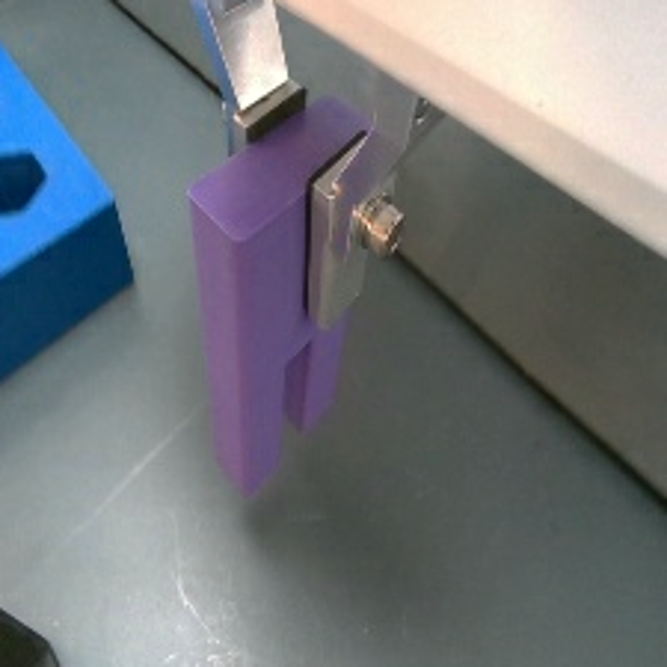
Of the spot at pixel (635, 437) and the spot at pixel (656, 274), the spot at pixel (635, 437) is lower.
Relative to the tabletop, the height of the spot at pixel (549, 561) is 0.0 centimeters.
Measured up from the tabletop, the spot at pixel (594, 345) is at 2.9 centimeters.
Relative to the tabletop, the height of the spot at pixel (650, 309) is 4.9 centimeters.
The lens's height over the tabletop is 22.1 centimeters.
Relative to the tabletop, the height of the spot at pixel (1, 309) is 3.4 centimeters.
